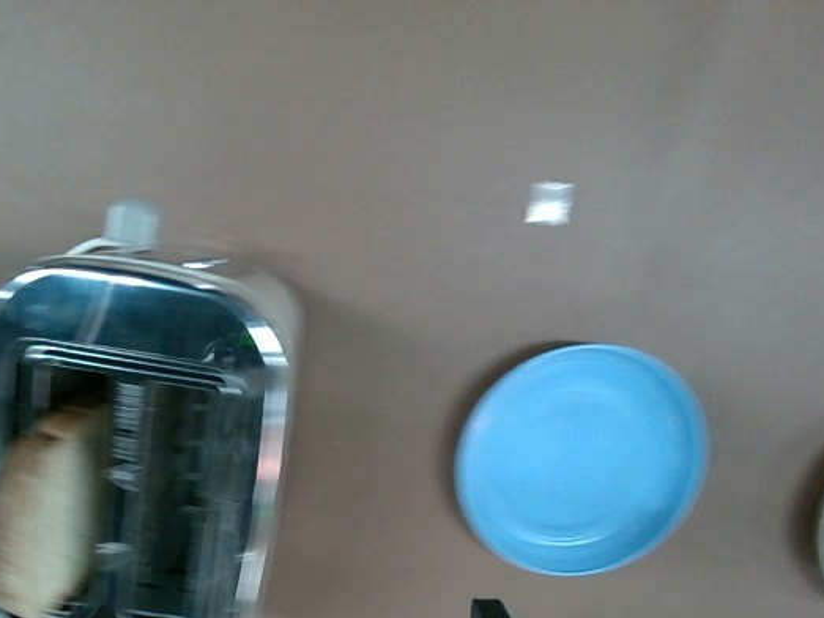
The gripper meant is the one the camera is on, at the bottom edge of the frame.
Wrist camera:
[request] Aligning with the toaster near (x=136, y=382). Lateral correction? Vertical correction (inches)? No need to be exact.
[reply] Left by 3 in / up by 2 in.
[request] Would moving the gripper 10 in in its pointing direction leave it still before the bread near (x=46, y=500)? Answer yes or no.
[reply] No.
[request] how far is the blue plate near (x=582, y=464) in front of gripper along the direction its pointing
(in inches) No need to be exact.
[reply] 13 in.
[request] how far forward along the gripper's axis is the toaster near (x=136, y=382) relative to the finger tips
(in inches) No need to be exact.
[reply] 6 in.
